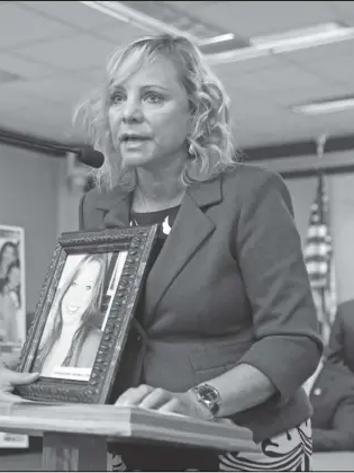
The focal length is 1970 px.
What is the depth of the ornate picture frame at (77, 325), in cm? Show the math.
Opposite edges: (108, 229), (56, 402)
Actual size ~ 28.1 cm
Apparent size = sqrt((108 - 56)**2 + (402 - 229)**2) = 181 px
Depth = focal length * actual size / apparent size = 1970 * 28.1 / 181 = 305.8 cm
